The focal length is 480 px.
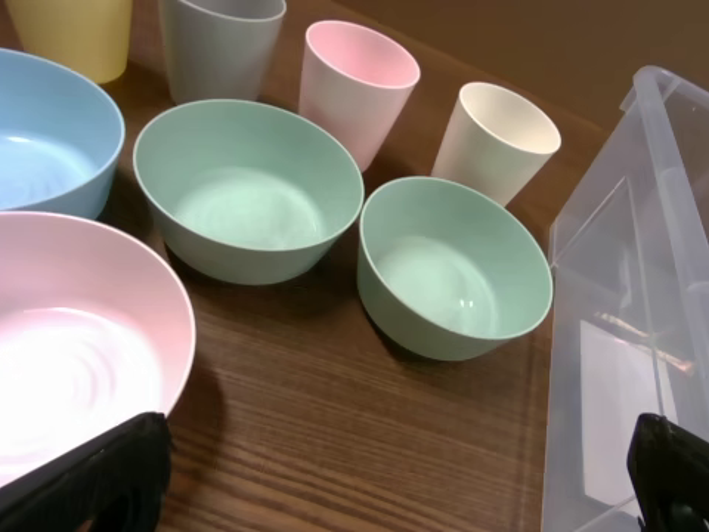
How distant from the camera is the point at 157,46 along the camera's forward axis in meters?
0.389

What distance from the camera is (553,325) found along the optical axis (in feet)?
1.018

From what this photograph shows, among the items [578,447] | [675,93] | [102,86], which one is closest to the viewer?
[578,447]

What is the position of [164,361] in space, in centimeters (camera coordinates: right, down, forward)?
(-8.0, 4.1, 21.3)

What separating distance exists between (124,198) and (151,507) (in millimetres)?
228

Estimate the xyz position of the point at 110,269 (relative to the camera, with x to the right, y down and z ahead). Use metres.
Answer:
(-0.105, 0.002, 0.219)

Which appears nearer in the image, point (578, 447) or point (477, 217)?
point (578, 447)

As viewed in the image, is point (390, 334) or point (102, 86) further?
point (102, 86)

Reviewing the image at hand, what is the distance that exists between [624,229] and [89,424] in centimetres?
26.6

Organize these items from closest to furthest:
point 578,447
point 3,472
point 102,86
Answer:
point 3,472, point 578,447, point 102,86

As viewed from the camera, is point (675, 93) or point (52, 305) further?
point (675, 93)

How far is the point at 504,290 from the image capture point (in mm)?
299

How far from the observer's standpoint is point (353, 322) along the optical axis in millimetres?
270

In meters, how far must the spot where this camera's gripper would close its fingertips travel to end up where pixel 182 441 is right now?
0.145

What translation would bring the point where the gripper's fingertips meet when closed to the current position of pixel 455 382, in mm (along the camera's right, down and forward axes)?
(47, 31, 167)

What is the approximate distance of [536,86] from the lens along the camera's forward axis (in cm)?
55.8

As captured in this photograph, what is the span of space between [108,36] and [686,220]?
0.355 m

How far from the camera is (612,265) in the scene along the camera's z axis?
0.250m

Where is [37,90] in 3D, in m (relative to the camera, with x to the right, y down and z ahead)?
(-0.173, -0.096, 0.281)

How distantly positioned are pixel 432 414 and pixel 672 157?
0.581 ft

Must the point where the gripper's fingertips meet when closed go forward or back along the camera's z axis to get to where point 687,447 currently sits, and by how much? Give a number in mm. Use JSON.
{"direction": "back", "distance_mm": 23}

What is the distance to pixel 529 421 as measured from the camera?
258 mm

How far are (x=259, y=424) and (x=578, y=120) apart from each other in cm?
51.2

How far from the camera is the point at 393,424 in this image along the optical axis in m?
0.237

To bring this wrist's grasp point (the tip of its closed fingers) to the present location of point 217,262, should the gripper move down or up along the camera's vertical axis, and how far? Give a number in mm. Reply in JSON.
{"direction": "up", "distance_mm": 36}

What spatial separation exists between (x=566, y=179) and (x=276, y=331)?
0.335m

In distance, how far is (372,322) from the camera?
0.898 feet
